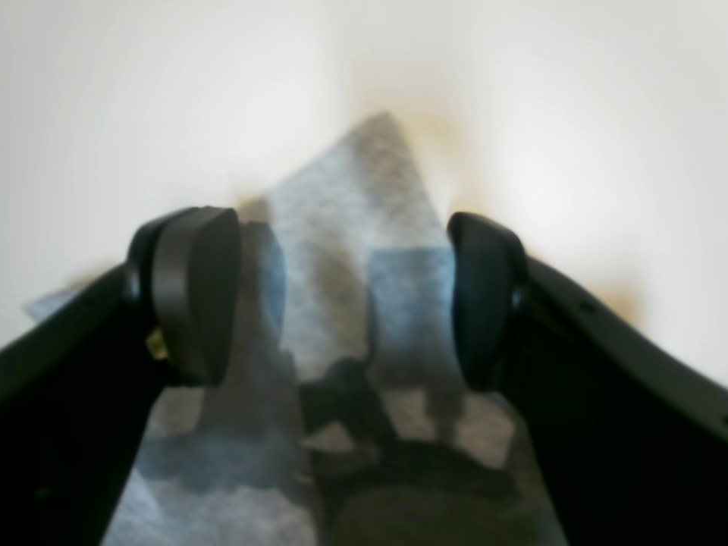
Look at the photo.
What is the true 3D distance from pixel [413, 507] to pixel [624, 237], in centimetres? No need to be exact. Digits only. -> 10
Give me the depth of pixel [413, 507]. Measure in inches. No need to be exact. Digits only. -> 5
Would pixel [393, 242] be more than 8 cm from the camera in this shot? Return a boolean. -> true
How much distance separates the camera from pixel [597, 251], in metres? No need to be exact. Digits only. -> 0.12
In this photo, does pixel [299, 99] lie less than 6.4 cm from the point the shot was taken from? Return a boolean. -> false
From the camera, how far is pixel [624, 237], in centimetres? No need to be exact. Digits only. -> 12
